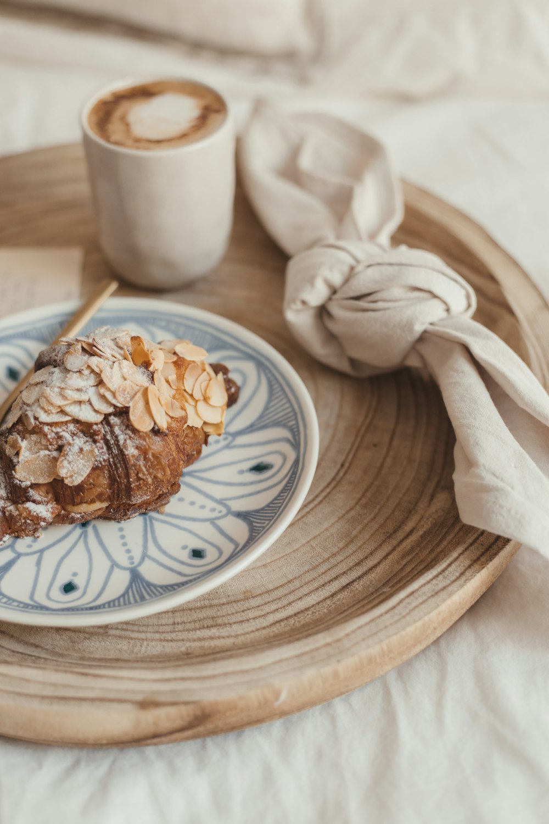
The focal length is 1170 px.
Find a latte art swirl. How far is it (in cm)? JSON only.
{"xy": [157, 115], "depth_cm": 60.9}
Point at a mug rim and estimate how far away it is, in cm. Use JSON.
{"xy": [159, 151], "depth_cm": 57.6}
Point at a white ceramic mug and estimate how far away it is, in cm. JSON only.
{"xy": [161, 202], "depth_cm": 58.9}
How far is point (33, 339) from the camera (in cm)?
57.9
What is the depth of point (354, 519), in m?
0.528
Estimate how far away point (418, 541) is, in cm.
51.6
